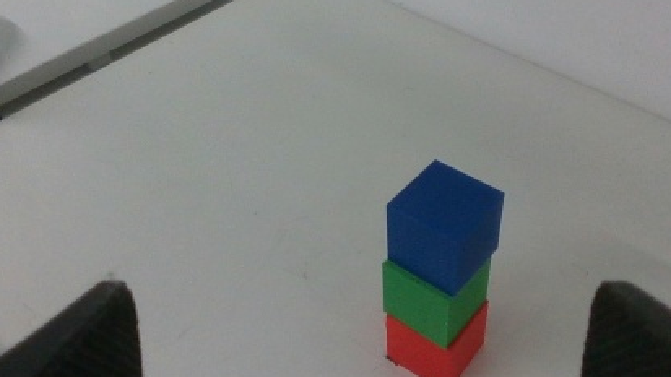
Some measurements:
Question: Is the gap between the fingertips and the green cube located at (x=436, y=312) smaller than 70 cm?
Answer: Yes

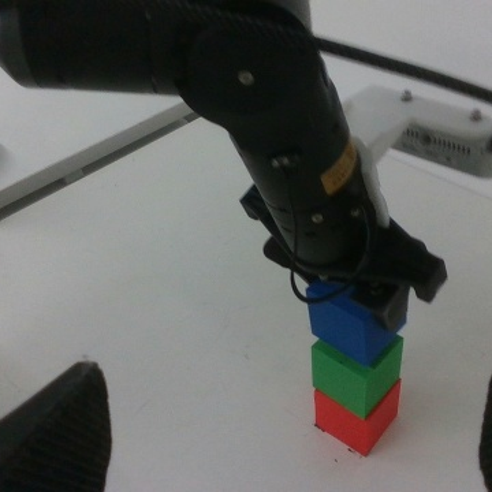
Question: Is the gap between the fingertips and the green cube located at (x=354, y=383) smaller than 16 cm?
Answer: No

